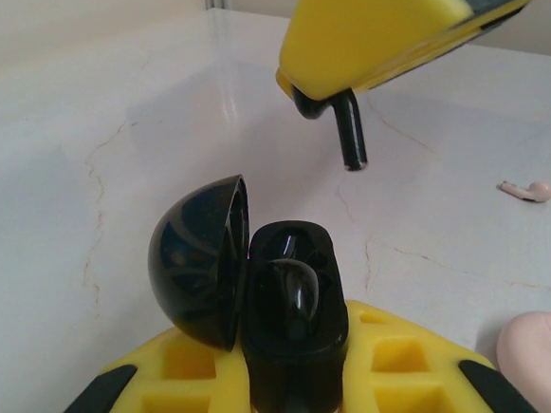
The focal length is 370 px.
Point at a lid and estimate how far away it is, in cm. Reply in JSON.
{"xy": [199, 244], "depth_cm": 6.6}
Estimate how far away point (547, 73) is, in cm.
45.3
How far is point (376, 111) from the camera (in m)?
0.376
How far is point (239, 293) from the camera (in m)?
0.073
